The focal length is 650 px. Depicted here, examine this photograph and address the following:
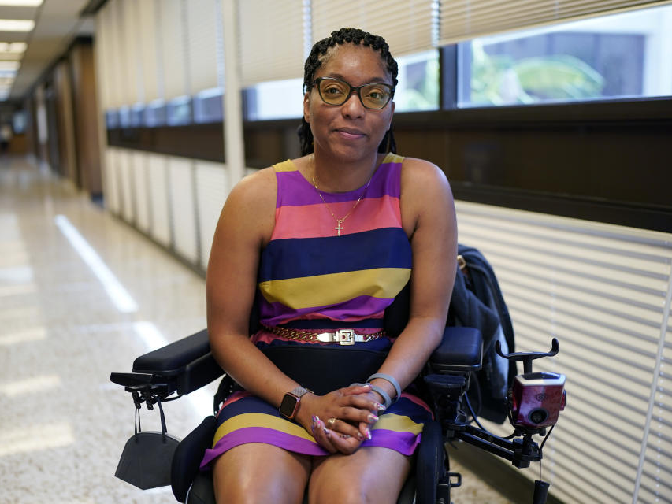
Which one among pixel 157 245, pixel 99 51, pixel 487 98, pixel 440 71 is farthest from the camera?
pixel 99 51

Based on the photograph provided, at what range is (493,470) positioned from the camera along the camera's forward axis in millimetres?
2360

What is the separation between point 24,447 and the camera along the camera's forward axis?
8.68 ft

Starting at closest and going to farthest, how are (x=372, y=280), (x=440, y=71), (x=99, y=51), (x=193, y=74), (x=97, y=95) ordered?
1. (x=372, y=280)
2. (x=440, y=71)
3. (x=193, y=74)
4. (x=99, y=51)
5. (x=97, y=95)

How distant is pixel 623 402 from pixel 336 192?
3.23 ft

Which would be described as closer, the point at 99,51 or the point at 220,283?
the point at 220,283

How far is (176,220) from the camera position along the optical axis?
21.2 ft

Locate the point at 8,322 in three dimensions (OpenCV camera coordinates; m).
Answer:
(-2.24, 0.48, 4.43)

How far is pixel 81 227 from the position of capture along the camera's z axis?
878 centimetres

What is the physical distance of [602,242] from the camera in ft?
6.05

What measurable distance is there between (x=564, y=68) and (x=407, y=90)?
2369mm

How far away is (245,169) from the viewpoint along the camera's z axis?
4.58 m

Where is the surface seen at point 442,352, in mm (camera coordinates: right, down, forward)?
(223, 211, 1375)

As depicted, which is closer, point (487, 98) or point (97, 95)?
point (487, 98)

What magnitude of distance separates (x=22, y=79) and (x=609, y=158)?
2189cm

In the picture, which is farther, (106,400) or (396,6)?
(106,400)

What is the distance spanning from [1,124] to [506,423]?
41037 mm

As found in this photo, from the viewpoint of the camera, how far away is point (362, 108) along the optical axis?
146 cm

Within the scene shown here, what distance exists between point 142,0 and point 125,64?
1517mm

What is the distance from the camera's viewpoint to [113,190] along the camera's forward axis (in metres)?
10.2

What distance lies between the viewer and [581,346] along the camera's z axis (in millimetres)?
1951

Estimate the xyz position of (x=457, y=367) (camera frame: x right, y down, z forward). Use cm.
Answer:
(25, 24, 135)

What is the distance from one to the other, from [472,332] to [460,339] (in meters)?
0.06
